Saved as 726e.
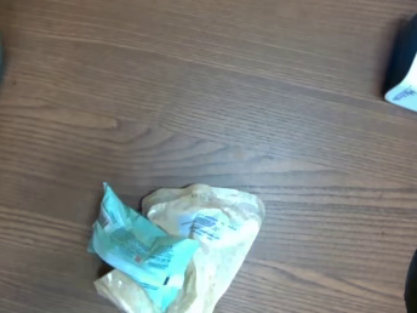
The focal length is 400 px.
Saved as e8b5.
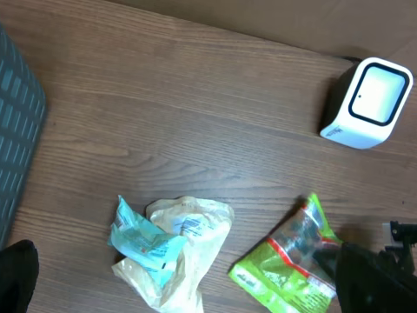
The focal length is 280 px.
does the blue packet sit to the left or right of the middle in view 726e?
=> left
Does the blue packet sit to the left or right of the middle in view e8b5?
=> left
